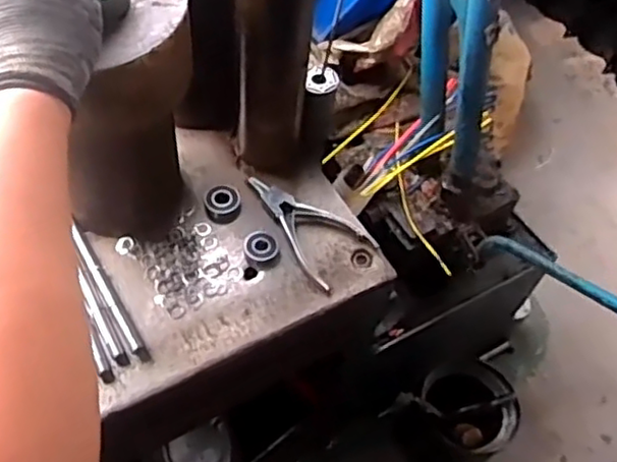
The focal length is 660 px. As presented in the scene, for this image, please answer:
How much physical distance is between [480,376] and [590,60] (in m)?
0.890

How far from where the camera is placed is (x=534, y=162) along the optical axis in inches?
50.44

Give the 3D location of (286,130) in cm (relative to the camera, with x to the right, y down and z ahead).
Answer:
(-2.4, -9.9, 64.6)

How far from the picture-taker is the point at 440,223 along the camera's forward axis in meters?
0.751

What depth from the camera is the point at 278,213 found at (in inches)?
24.49

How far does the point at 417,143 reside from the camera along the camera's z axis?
2.471 feet

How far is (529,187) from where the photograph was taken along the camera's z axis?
1253 millimetres

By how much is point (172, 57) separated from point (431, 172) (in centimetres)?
40.7

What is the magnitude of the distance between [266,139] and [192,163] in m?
0.080

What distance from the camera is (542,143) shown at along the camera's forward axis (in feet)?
4.272

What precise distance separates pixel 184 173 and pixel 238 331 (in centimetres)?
17.8

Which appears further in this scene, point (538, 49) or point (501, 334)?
point (538, 49)

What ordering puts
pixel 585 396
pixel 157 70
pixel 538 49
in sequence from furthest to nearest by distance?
1. pixel 538 49
2. pixel 585 396
3. pixel 157 70

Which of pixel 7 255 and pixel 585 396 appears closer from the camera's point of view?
pixel 7 255

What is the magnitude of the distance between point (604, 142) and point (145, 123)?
1.057m

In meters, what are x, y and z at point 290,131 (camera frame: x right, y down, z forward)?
(-0.020, -0.098, 0.648)

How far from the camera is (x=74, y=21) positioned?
1.226 ft

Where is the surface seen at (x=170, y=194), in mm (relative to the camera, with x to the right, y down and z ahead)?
(-133, -35, 617)

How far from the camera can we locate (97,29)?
38.8cm

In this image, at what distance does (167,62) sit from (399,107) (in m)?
0.453

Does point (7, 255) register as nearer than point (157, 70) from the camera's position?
Yes

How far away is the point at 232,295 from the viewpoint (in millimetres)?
582

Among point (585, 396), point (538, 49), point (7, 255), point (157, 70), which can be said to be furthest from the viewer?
point (538, 49)
